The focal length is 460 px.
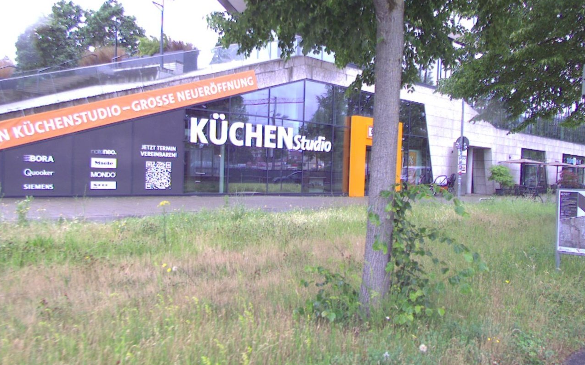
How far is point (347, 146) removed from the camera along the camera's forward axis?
77.6 ft

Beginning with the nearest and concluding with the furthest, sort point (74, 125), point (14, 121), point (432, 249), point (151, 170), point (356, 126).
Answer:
point (432, 249)
point (14, 121)
point (74, 125)
point (151, 170)
point (356, 126)

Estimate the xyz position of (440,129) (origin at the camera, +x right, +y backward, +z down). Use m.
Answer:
(9.41, -29.24, -3.27)

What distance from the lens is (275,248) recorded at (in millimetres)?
6802

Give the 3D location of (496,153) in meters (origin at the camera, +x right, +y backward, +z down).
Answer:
(15.27, -34.53, -2.10)

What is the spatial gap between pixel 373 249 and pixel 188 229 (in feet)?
10.9

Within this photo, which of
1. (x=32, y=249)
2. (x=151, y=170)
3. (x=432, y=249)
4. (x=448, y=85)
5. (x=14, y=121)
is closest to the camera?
(x=32, y=249)

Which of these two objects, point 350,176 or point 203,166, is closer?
point 350,176

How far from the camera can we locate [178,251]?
246 inches

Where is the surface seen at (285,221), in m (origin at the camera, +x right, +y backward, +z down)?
(-0.16, -9.73, 0.80)

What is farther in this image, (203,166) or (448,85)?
(203,166)

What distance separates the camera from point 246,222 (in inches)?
369

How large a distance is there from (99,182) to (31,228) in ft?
30.0

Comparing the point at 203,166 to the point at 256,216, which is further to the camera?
the point at 203,166

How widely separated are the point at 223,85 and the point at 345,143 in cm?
784

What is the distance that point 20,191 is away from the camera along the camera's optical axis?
14.3 meters

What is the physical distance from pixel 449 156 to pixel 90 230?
26768 millimetres

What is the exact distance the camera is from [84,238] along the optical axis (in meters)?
6.30

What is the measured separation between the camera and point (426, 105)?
91.9ft

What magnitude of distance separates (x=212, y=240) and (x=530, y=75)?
8799 millimetres

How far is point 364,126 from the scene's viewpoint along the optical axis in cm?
2358

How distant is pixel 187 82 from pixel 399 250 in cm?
1303

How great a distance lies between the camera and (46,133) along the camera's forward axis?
14.6m
